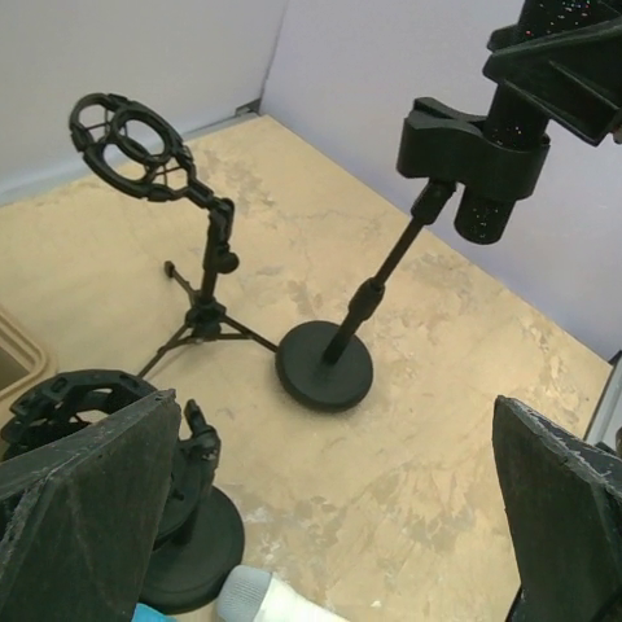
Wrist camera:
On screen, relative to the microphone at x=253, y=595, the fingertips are higher.
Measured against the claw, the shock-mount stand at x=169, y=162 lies left.
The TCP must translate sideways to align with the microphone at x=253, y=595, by 0.078 m left.
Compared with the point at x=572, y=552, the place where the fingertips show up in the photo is higher.
